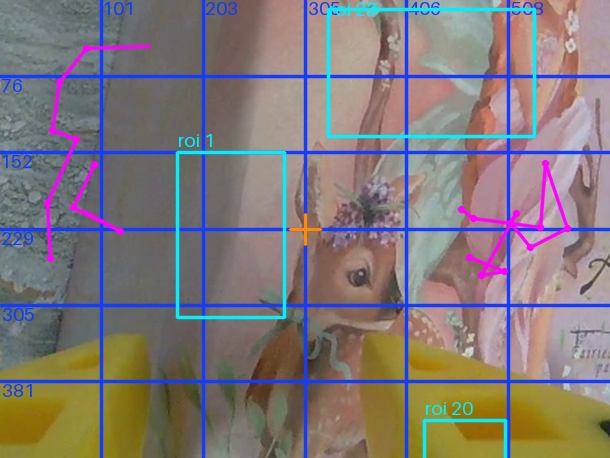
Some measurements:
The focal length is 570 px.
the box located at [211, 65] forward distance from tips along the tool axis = 0.027 m
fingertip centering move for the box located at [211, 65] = 0.008 m left / 0.043 m up
